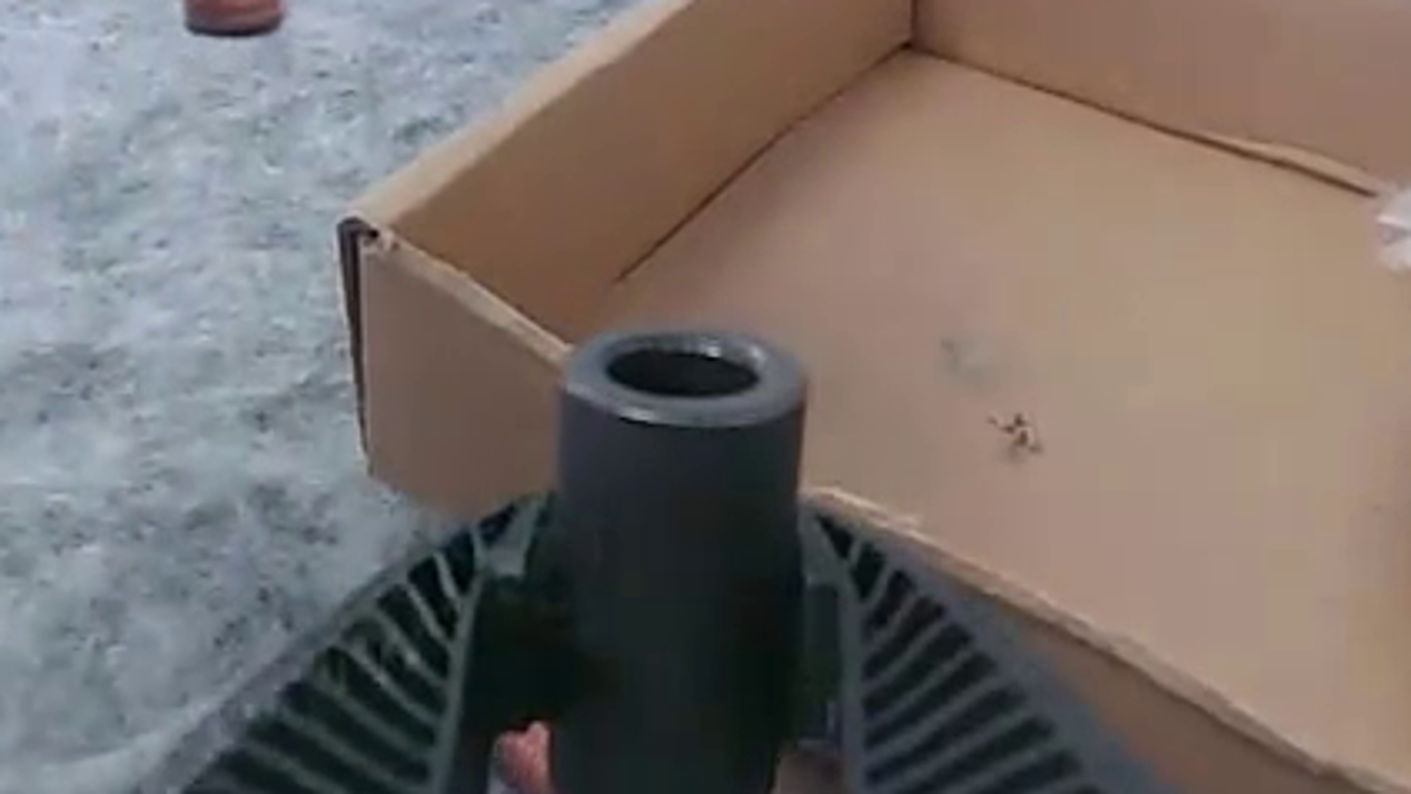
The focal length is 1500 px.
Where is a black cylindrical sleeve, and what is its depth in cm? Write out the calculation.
Pixel: (678, 442)
Edges: (557, 581), (797, 585)
Size in pixels = √((797 − 557)² + (585 − 581)²) = 240 px
Physical size ≈ 1.7 cm
Distance = focal length × physical size / size in pixels = 1500 × 1.7 / 240 = 10.6 cm
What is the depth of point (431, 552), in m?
0.109
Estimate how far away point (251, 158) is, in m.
0.266
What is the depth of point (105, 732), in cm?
16.8
